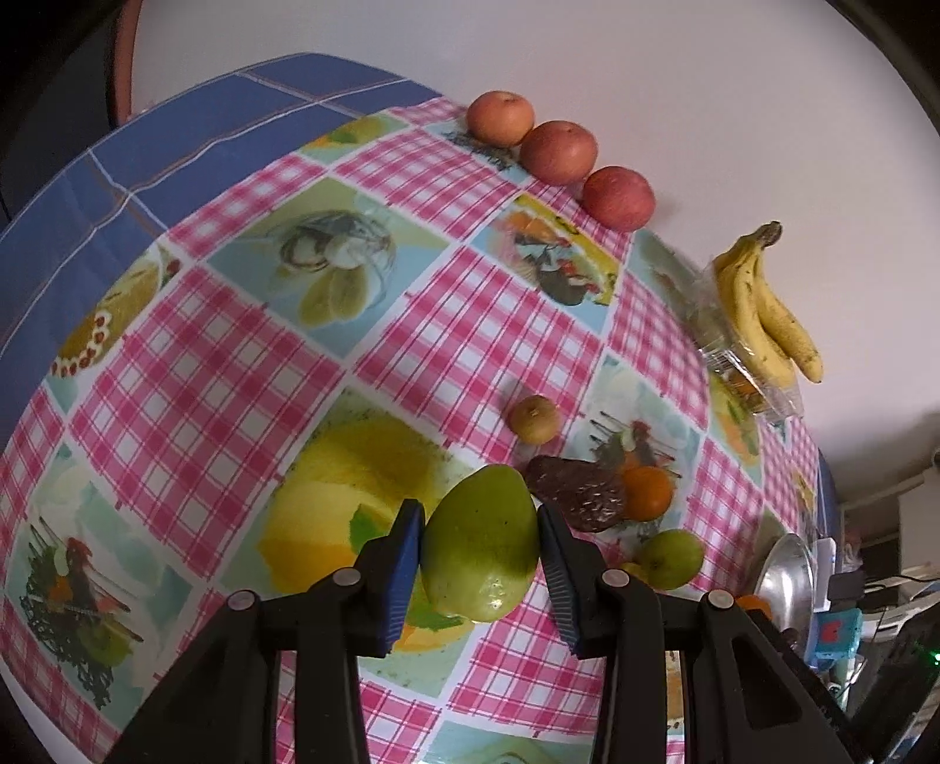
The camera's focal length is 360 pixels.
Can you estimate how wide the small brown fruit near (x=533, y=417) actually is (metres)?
It measures about 0.025 metres.

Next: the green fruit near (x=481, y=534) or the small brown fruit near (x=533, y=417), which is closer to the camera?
Going with the green fruit.

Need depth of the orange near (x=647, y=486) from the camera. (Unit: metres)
About 0.187 metres.

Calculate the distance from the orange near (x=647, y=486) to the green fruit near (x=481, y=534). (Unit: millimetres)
It comes to 132 millimetres.

